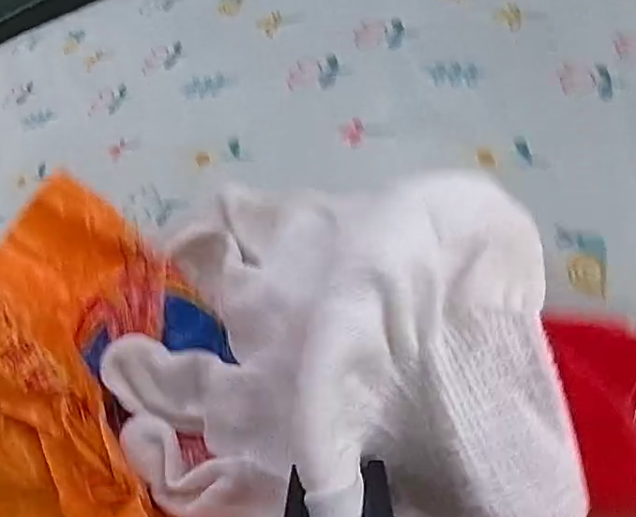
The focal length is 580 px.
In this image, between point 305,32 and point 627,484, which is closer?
point 627,484

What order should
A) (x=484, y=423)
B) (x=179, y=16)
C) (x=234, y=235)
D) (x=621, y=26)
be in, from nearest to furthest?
(x=484, y=423) → (x=234, y=235) → (x=621, y=26) → (x=179, y=16)

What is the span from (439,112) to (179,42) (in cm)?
12.9

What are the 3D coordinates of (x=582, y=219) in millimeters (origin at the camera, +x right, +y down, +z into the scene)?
(73, -13, 151)

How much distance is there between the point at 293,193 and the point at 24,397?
10.1cm

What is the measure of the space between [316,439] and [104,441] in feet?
0.224

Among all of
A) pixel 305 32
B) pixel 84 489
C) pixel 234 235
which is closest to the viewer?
pixel 84 489

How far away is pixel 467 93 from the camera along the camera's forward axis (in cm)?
18.5

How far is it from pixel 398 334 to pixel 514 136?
9.8 cm

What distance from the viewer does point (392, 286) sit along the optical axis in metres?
0.103

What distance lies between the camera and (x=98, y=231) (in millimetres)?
166

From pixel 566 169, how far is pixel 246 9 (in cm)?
15.8

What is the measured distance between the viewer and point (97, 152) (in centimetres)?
22.5

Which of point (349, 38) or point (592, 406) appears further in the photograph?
point (349, 38)

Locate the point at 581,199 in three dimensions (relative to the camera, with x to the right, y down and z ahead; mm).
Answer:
(74, -19, 154)

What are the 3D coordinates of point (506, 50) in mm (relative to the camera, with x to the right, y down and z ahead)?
(65, -75, 190)

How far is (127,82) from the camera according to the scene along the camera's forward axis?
243mm

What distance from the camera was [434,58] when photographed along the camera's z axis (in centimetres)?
19.6

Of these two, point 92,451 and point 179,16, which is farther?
point 179,16

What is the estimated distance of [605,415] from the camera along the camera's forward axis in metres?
0.104

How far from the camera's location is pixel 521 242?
111 mm

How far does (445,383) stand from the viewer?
100 millimetres
